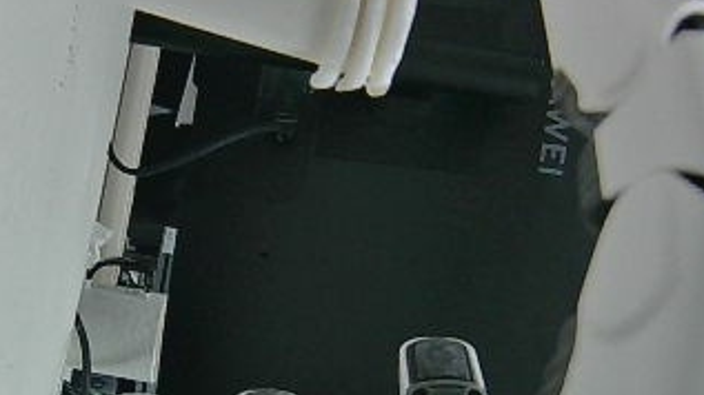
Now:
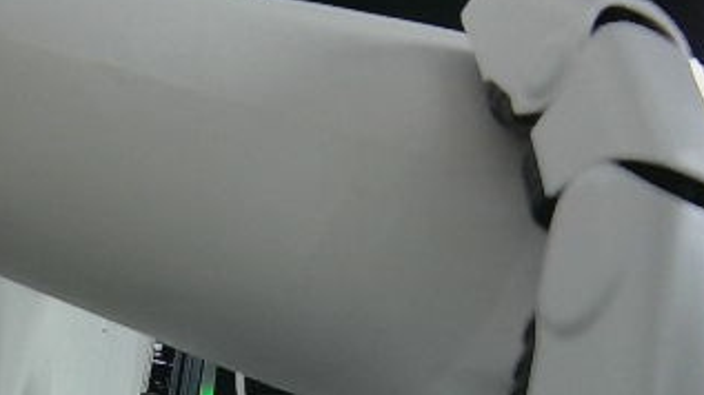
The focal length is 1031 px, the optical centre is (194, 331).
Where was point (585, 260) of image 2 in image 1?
moved
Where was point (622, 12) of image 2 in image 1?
on the gripper
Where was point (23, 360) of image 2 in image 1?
out of view
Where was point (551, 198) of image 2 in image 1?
on the gripper
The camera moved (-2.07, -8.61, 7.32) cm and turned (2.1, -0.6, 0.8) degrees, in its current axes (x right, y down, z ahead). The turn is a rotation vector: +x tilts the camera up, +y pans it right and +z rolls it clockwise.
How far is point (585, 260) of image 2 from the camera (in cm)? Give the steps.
Same point in image 1: it moved, so can't triangulate
Depth ≈ 8.9 cm
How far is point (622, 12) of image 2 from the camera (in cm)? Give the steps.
Same point in image 1: it moves with the camera, so can't triangulate
Depth ≈ 10.6 cm
